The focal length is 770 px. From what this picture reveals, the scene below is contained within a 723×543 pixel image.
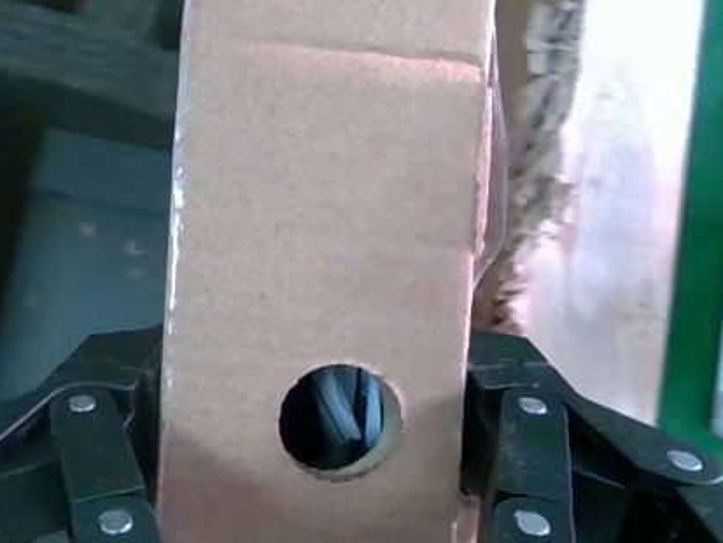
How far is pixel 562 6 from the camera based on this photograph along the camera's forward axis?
29.2 cm

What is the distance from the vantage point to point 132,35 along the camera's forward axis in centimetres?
40.1

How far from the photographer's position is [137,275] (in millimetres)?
459

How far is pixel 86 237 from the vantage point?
458 millimetres

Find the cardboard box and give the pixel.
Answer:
[333,209]

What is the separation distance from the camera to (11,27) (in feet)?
1.26

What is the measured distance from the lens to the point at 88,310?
0.46 metres

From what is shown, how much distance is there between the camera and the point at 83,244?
0.46 metres

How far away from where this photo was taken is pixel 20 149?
1.496 feet
